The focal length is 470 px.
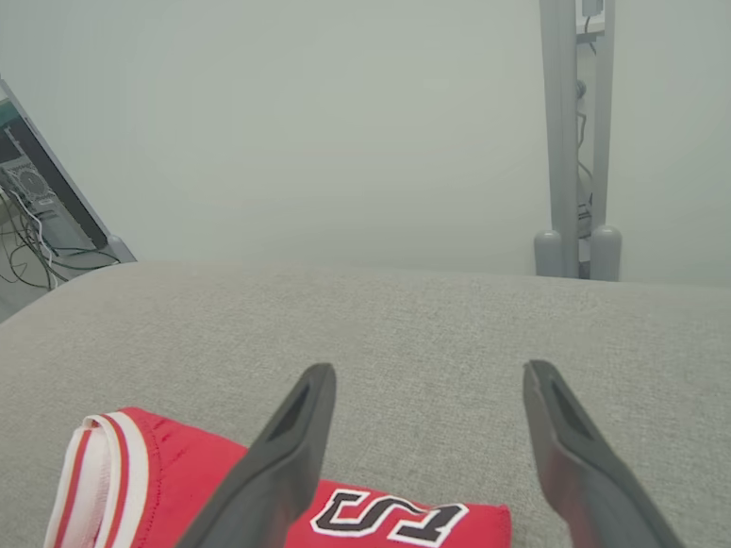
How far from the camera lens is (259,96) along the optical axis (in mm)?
716

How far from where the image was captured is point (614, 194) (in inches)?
22.74

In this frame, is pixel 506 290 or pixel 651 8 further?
pixel 651 8

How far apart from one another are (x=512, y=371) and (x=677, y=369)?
93 millimetres

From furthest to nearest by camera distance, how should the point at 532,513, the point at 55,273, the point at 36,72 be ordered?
the point at 55,273, the point at 36,72, the point at 532,513

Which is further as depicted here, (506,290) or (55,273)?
(55,273)

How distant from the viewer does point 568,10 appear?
1.637ft

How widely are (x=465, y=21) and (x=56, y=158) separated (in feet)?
2.757

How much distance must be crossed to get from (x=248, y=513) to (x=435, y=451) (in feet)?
0.611

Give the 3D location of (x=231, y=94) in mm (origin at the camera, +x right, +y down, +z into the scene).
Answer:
(-190, -255, 734)

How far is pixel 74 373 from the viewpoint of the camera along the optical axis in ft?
1.372

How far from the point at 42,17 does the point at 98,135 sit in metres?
0.188

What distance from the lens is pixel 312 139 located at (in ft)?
2.374

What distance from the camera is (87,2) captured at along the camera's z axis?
72.9 cm

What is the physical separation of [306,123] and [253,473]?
68.4 cm

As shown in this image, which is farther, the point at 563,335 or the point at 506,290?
the point at 506,290

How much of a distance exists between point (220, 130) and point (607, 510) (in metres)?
0.810

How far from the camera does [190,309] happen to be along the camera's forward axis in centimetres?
46.3

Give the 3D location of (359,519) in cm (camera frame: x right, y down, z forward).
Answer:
(-0.3, 10.4, 18.7)

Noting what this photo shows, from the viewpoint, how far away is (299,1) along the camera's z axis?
61.2cm

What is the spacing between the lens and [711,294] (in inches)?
11.34

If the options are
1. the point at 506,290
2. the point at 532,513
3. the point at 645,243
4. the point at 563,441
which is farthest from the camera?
the point at 645,243

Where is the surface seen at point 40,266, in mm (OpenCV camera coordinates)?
(-988, -16, 1541)
